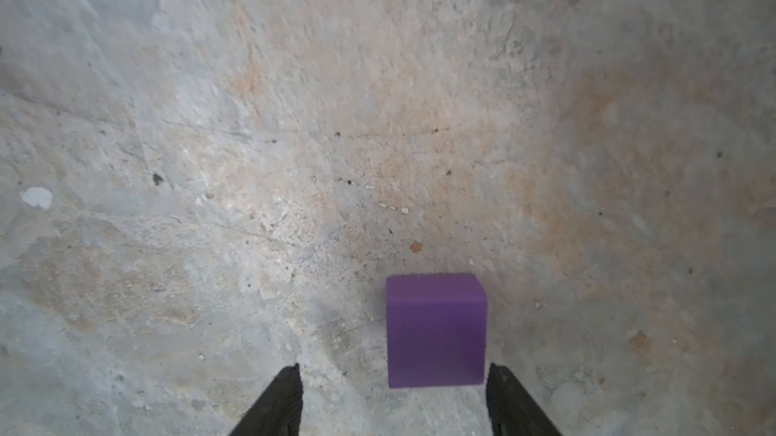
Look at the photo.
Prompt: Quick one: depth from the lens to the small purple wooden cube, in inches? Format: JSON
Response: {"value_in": 3.7}

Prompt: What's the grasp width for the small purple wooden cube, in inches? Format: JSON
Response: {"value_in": 1.2}

